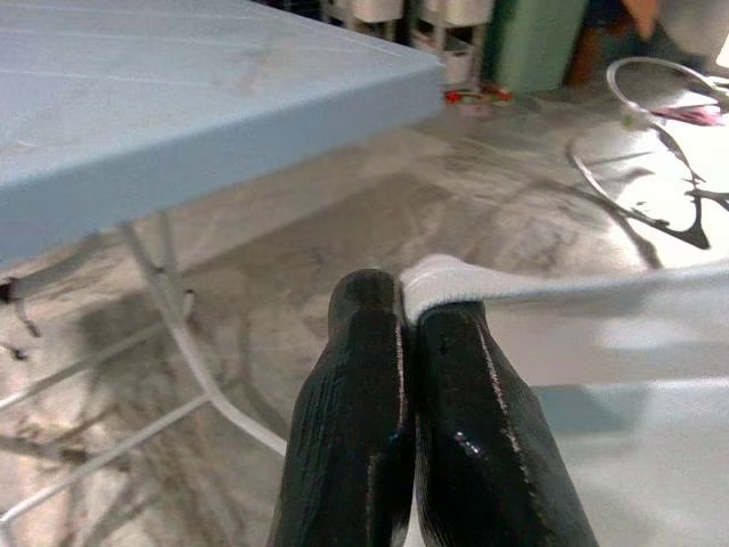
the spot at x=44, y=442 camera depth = 88 centimeters
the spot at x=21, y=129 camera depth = 27 centimeters
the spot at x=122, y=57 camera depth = 39 centimeters
